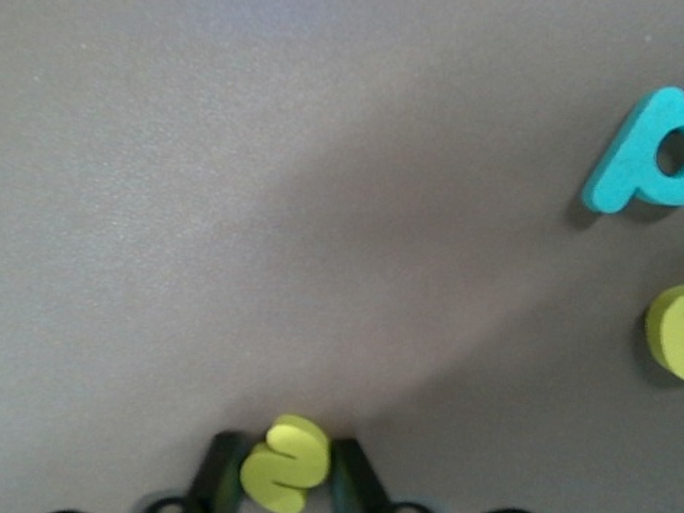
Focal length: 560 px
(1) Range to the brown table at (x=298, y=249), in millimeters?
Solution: Maybe 147 millimeters.
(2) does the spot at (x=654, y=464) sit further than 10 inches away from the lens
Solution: No
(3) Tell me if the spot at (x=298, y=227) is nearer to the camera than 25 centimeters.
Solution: Yes
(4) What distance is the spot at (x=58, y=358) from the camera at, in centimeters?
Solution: 15.5 centimeters from the camera.
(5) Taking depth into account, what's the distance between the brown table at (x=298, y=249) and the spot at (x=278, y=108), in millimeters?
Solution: The distance is about 36 millimeters.
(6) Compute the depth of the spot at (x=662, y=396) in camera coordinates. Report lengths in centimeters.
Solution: Its depth is about 14.5 centimeters.
